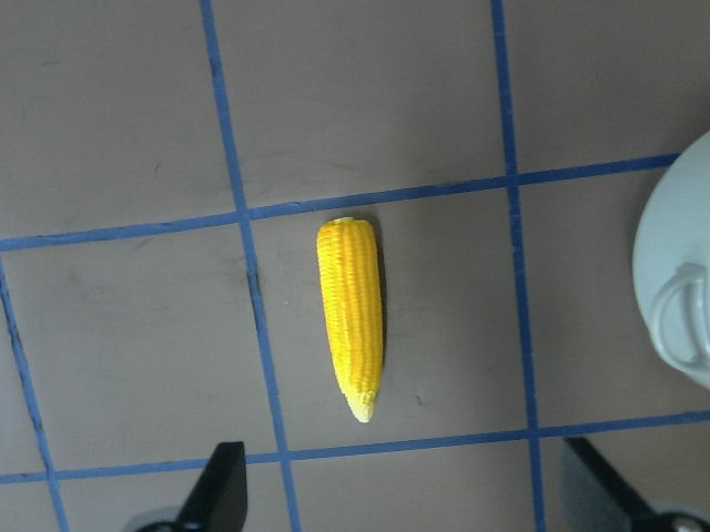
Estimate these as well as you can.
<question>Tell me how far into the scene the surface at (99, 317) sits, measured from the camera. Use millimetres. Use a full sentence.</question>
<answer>Seen from the camera, the surface at (99, 317) lies at a depth of 483 millimetres.</answer>
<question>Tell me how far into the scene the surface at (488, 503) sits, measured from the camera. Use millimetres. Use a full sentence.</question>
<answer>Seen from the camera, the surface at (488, 503) lies at a depth of 495 millimetres.</answer>
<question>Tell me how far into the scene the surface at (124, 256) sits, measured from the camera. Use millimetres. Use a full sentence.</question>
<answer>Seen from the camera, the surface at (124, 256) lies at a depth of 471 millimetres.</answer>
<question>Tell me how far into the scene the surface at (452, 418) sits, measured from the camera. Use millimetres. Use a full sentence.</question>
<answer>Seen from the camera, the surface at (452, 418) lies at a depth of 482 millimetres.</answer>
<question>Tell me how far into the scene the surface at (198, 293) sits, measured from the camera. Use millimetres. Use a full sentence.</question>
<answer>Seen from the camera, the surface at (198, 293) lies at a depth of 474 millimetres.</answer>
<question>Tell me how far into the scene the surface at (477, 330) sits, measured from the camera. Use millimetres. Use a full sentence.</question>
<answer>Seen from the camera, the surface at (477, 330) lies at a depth of 466 millimetres.</answer>
